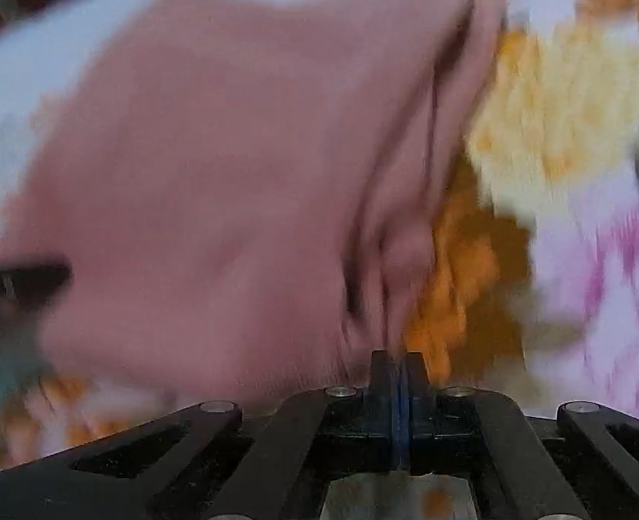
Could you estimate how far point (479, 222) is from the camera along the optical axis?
0.733 ft

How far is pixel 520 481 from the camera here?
6.7 cm

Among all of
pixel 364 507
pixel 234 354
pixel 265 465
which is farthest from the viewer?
pixel 234 354

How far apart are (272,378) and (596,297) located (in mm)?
115

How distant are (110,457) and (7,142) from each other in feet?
1.682

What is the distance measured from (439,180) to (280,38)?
14.5 centimetres

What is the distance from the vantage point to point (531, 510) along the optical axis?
0.195 feet

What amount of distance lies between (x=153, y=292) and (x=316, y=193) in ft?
0.261

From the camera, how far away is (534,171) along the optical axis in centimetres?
22.7

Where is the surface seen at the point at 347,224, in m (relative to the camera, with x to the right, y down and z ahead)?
(0.011, -0.013, 0.214)

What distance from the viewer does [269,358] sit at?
7.22 inches

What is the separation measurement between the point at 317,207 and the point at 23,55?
25.60 inches

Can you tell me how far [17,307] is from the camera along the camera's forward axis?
256mm

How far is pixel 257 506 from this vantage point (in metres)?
0.064

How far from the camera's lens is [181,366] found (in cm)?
19.3

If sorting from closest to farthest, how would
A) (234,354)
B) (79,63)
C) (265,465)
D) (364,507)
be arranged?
(265,465), (364,507), (234,354), (79,63)

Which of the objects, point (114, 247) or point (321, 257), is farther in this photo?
point (114, 247)

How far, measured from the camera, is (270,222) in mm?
219

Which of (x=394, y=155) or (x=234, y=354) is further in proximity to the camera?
(x=394, y=155)

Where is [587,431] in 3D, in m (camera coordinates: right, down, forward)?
(0.041, 0.028, 0.079)

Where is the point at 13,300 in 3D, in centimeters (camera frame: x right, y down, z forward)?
(-15.2, 2.1, 24.9)

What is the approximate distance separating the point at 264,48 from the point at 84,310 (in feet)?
0.580

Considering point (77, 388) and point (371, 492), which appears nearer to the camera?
point (371, 492)
